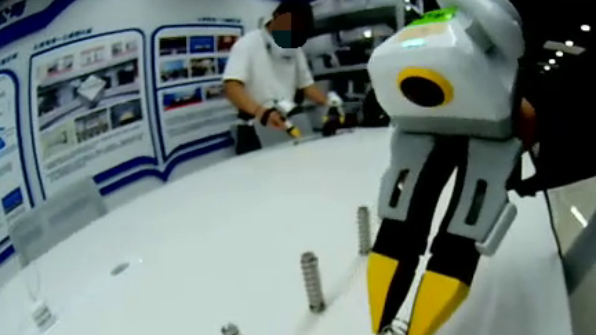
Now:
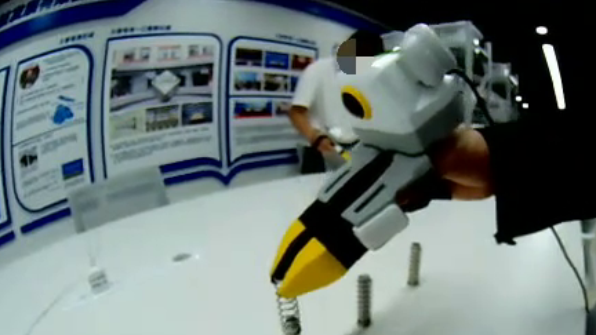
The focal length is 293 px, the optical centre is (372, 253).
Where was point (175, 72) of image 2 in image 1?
[100, 75]
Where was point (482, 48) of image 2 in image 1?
[413, 5]
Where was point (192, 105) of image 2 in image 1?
[120, 105]
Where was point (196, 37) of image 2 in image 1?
[118, 35]
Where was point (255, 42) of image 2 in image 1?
[179, 29]
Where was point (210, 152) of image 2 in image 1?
[144, 150]
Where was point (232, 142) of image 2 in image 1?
[165, 136]
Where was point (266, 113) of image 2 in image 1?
[197, 99]
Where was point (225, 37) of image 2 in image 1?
[147, 30]
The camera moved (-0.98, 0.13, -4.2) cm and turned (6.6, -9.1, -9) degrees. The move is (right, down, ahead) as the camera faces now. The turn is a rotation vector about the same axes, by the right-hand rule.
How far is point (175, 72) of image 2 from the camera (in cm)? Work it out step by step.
Match in image 1: (100, 75)
Lens distortion: too large to triangulate
Depth by eye ≈ 143.8 cm
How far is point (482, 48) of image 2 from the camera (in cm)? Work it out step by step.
Match in image 1: (413, 5)
Lens distortion: too large to triangulate
Depth by eye ≈ 204.8 cm
